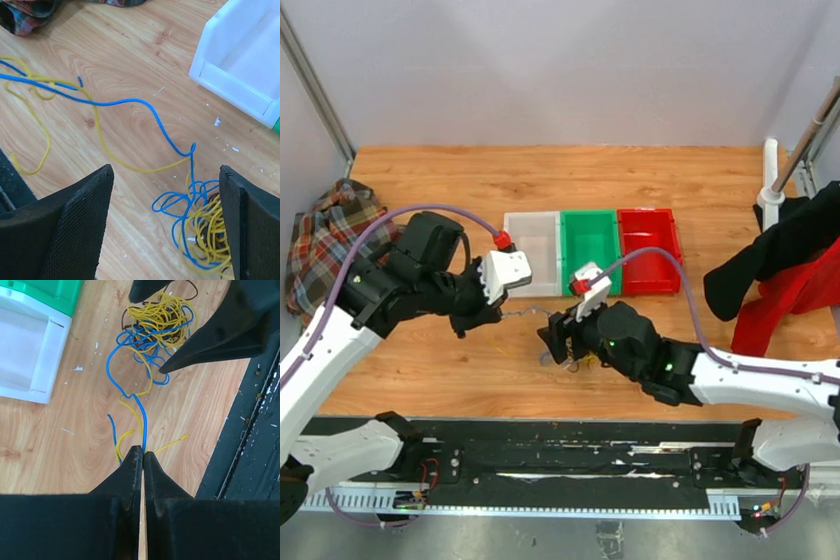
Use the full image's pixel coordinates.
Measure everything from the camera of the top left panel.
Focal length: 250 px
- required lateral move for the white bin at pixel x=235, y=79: right
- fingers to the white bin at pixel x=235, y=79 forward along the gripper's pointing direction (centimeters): 15.3
